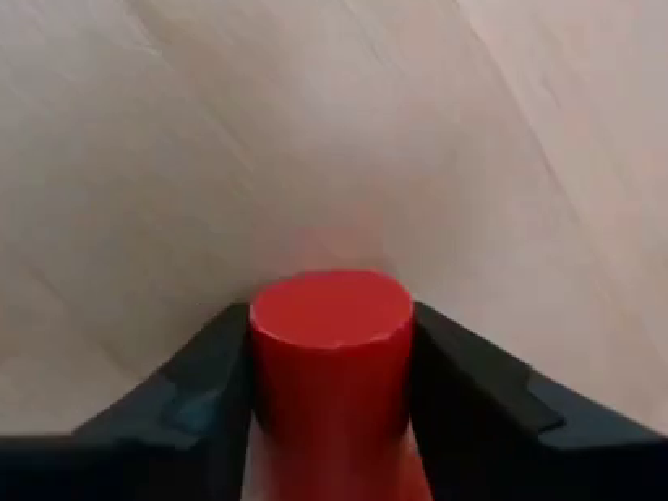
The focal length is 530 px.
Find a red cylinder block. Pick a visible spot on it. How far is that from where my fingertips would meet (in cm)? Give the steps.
Where the fingertips would meet: pixel (318, 324), depth ≈ 10.9 cm
Red cylinder block: pixel (331, 316), depth ≈ 8.9 cm
Ahead = object depth - fingertip depth = 8.9 - 10.9 = -2.0 cm
Right of the fingertips ≈ 0.0 cm
Down from the fingertips ≈ -0.5 cm
Straight-line distance = sqrt(ahead^2 + right^2 + down^2) = sqrt((-2.0)^2 + 0.0^2 + (-0.5)^2) = 2.1 cm
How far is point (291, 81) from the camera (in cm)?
9.5
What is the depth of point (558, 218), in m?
0.107
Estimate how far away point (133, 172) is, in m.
0.096
